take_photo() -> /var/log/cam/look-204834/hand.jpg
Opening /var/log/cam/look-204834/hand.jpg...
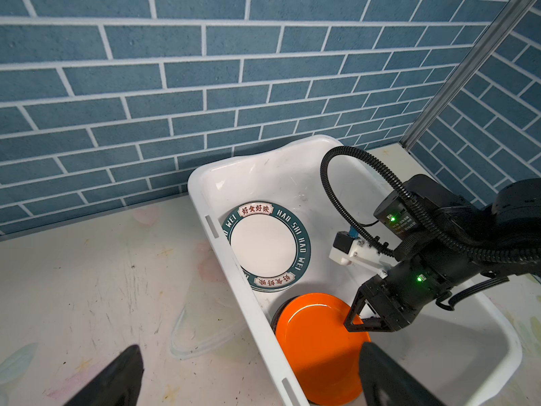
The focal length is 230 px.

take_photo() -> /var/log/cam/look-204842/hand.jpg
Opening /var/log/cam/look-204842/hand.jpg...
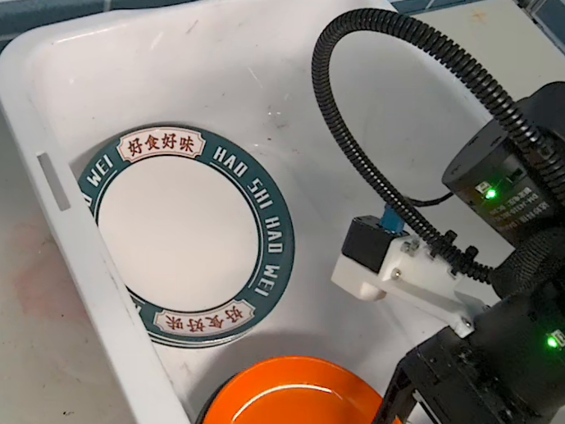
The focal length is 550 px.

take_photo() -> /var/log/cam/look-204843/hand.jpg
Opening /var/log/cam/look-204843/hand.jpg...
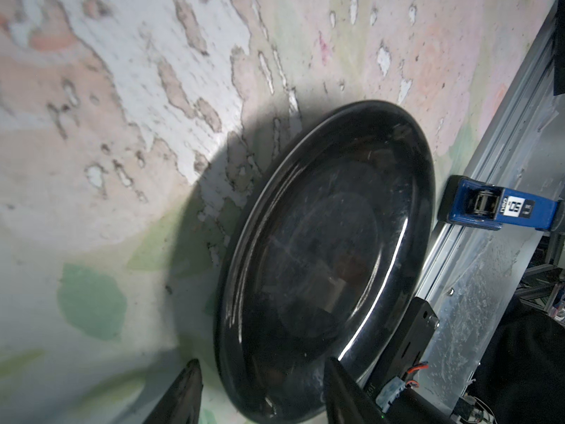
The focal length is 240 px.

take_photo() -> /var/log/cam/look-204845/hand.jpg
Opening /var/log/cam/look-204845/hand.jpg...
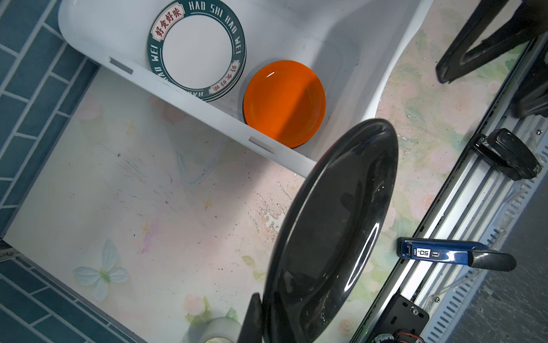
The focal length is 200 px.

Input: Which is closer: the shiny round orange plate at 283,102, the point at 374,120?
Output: point at 374,120
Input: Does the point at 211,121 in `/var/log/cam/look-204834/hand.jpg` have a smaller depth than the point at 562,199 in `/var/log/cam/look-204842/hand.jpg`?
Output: nope
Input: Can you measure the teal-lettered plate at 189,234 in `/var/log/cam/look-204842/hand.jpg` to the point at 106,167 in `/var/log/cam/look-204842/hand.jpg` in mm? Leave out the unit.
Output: 85
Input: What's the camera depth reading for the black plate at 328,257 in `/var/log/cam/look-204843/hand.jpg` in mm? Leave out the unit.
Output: 122
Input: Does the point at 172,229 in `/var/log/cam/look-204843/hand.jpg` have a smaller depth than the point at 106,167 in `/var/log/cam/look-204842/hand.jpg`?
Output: yep
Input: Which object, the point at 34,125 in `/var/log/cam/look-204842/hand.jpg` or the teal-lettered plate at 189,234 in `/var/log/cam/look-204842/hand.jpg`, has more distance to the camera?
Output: teal-lettered plate at 189,234 in `/var/log/cam/look-204842/hand.jpg`
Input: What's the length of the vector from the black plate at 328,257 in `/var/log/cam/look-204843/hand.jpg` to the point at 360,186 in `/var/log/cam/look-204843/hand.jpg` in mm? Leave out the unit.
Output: 36
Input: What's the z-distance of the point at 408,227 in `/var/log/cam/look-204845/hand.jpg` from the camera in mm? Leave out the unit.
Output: 391
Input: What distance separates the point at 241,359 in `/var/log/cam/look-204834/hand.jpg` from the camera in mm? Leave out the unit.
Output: 345
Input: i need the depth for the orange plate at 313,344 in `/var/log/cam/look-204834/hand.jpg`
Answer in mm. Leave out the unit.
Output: 367
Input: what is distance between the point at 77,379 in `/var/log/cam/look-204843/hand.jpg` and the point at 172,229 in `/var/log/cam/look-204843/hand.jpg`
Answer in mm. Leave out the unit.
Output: 52
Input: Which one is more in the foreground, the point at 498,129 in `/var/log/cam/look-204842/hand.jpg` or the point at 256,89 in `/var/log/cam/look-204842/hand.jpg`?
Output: point at 498,129 in `/var/log/cam/look-204842/hand.jpg`
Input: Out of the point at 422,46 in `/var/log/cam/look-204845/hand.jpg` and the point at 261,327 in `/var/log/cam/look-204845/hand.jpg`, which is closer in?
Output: point at 261,327 in `/var/log/cam/look-204845/hand.jpg`
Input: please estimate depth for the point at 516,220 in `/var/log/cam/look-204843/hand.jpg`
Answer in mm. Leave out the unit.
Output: 199
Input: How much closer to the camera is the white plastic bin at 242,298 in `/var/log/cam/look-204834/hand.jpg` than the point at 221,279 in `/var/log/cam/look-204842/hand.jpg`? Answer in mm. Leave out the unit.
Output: 174
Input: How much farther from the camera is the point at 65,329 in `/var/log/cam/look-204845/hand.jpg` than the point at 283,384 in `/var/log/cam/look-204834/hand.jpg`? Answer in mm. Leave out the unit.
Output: 128
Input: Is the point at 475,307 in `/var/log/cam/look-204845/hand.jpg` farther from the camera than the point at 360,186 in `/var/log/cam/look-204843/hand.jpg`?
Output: yep
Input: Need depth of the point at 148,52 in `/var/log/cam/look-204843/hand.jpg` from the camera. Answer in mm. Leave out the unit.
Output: 64
